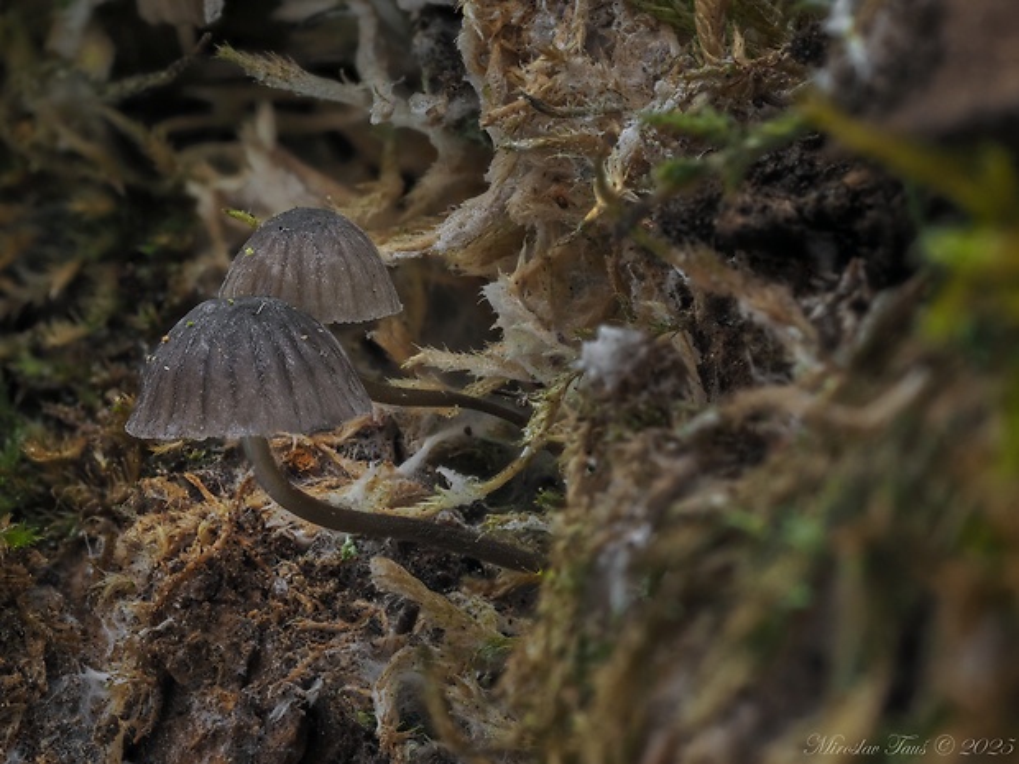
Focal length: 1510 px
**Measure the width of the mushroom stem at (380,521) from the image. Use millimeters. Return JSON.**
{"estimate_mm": 1}

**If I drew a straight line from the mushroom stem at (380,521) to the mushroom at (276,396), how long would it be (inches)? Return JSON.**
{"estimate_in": 0.4}

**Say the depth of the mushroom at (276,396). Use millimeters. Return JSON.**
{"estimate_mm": 55}

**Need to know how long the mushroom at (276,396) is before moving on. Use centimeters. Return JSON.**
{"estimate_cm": 1.6}

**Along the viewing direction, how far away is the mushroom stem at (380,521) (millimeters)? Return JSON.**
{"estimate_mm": 62}

